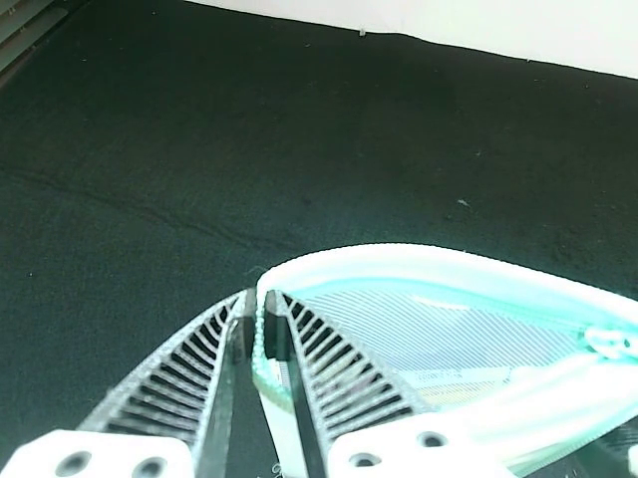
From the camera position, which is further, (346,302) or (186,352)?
(346,302)

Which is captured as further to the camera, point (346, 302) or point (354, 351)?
point (346, 302)

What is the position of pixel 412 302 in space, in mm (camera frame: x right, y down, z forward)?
(40, 27, 176)

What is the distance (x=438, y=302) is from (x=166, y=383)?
0.11m

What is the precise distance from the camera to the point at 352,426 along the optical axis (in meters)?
0.08

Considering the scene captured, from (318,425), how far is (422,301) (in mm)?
100

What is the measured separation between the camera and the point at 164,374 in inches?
3.87

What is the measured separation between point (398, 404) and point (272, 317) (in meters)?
0.05

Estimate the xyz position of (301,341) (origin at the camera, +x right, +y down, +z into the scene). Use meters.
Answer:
(-0.002, 0.026, 0.111)

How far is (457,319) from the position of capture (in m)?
0.17

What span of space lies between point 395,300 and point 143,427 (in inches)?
4.38

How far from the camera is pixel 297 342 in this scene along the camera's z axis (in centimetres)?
11.0

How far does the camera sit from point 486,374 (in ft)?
0.56

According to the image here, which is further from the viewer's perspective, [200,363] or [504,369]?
[504,369]

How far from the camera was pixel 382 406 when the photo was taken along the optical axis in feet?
0.29

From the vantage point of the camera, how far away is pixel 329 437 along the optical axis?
8.2 centimetres

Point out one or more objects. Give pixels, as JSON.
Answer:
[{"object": "mint mesh pouch", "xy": [440, 329]}]

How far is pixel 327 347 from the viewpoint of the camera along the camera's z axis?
0.11 metres
